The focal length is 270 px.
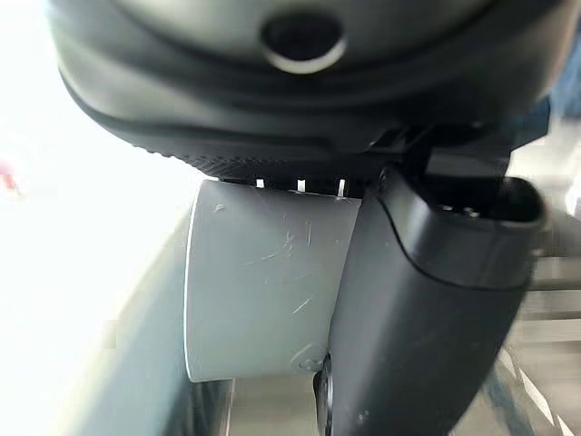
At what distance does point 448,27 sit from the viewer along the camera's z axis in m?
0.041

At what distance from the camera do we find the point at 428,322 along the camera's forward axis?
2.33 inches

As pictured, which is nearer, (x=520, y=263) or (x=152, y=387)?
(x=520, y=263)

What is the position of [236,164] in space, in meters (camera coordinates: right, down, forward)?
(-0.018, -0.018, 0.073)

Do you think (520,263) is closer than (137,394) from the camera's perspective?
Yes

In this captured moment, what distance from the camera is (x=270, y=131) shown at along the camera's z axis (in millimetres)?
55

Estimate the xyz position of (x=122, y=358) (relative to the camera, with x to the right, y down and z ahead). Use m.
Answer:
(-0.071, 0.049, 0.107)

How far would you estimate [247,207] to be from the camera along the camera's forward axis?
3.24 inches

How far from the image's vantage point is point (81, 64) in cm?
4.6

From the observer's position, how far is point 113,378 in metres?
0.102

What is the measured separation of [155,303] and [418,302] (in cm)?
11.5

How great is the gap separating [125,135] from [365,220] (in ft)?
0.194

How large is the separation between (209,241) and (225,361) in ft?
0.144

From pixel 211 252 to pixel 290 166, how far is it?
34mm

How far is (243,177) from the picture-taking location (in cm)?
8.0

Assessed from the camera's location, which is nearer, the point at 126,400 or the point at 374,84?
the point at 374,84

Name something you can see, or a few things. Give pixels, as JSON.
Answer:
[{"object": "cup", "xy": [262, 299]}]

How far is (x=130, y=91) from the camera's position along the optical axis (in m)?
0.050
